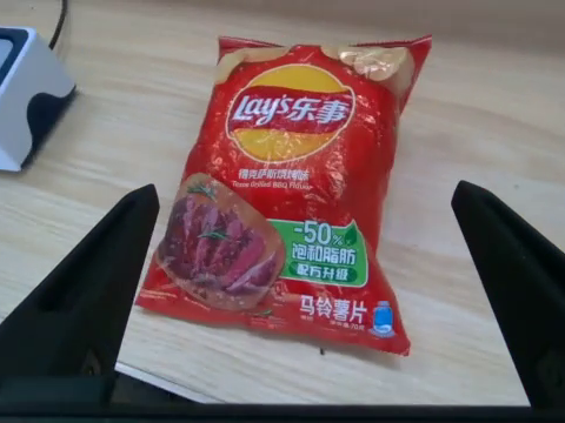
estimated depth of the chips bag seen at (293, 187) - 23.6 centimetres
range offset pixel (334, 38) behind pixel (173, 174) - 6.8 centimetres
distance from camera to pixel (453, 302) - 26.6 centimetres
true distance the chips bag seen at (293, 187) to pixel (288, 237) - 3.1 centimetres
depth reading for pixel (288, 237) - 23.4 centimetres
pixel (563, 65) range from camera - 36.8 centimetres
